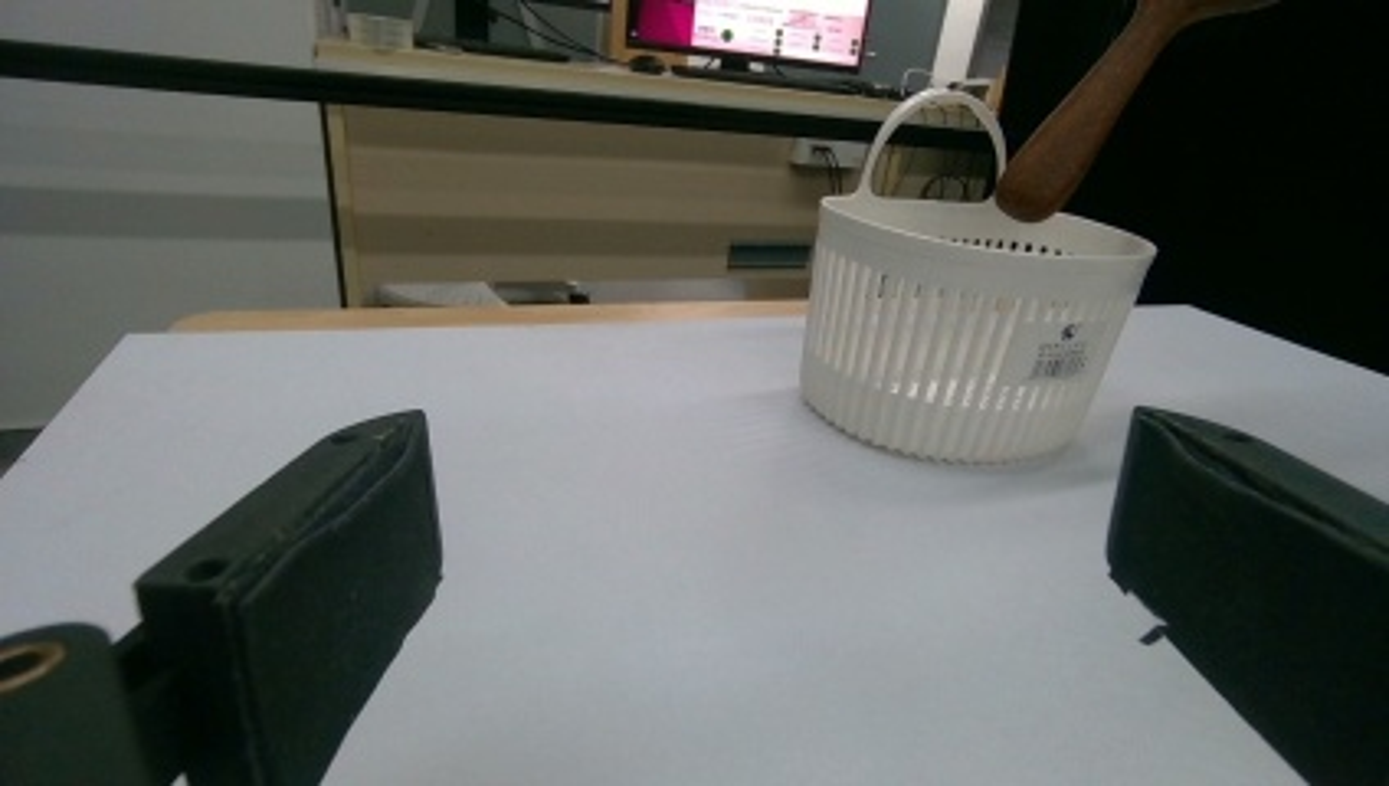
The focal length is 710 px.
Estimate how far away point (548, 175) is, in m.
1.400
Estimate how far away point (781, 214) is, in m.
1.627
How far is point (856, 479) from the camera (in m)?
0.310
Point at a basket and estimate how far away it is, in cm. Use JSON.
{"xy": [971, 302], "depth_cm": 29.2}
